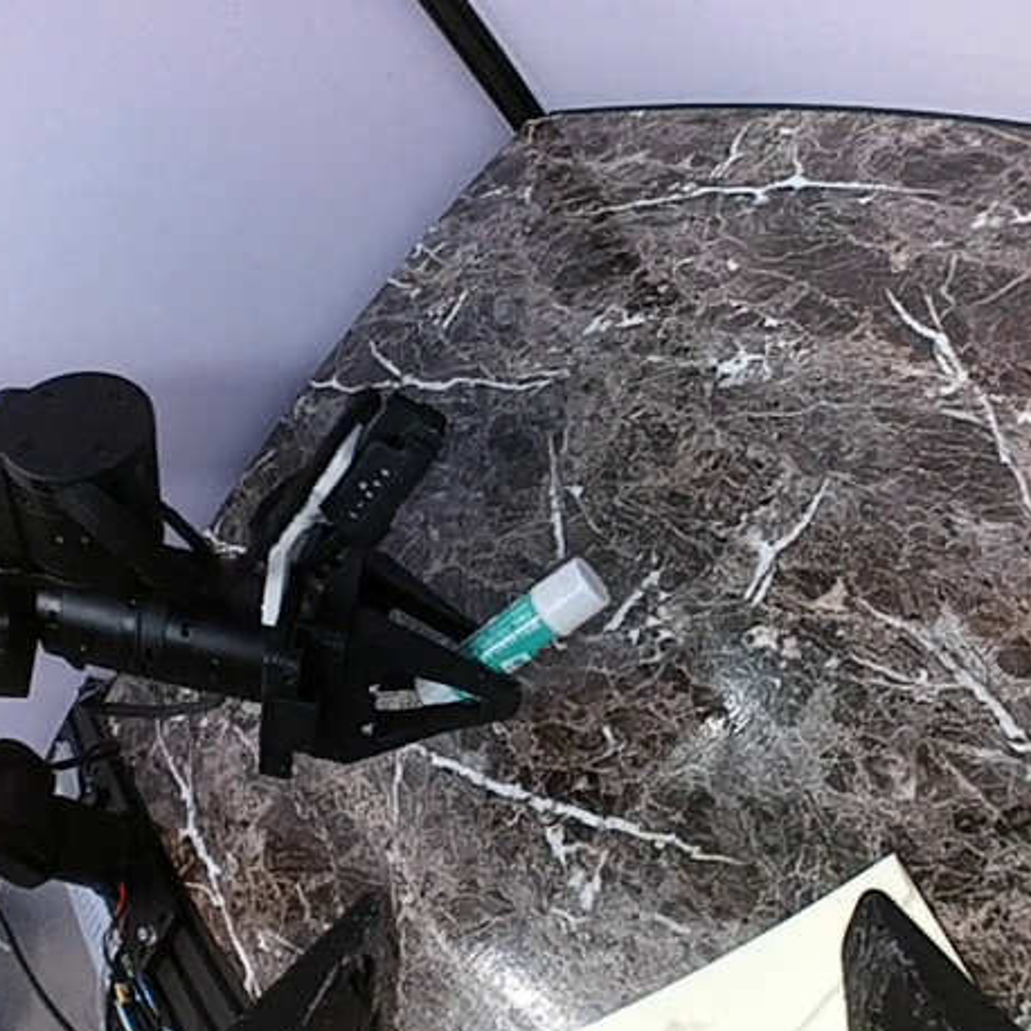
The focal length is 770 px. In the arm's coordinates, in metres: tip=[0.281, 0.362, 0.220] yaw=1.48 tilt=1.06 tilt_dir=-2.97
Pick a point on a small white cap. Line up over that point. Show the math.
Small white cap: at (572, 595)
Going straight down, the gripper lands at: (856, 945)
Error right in the picture ~ -0.085 m
Error up in the picture ~ 0.135 m
Picture right, in the arm's axes = (cos(yaw), sin(yaw)) = (cos(1.48), sin(1.48)) = (0.091, 0.996)
Picture up, in the arm's axes = (-sin(yaw), cos(yaw)) = (-0.996, 0.091)
Move = error right * picture right + error up * picture up = -0.085 * (0.091, 0.996) + 0.135 * (-0.996, 0.091) = (-0.142, -0.072) m
New position = tip + move = (0.281, 0.362) + (-0.142, -0.072) = (0.139, 0.290) m
Distance to move = sqrt((-0.142)**2 + (-0.072)**2) = 0.159 m
Lined up to begin with (within 0.02 m)? 0.159 >= 0.02, so no
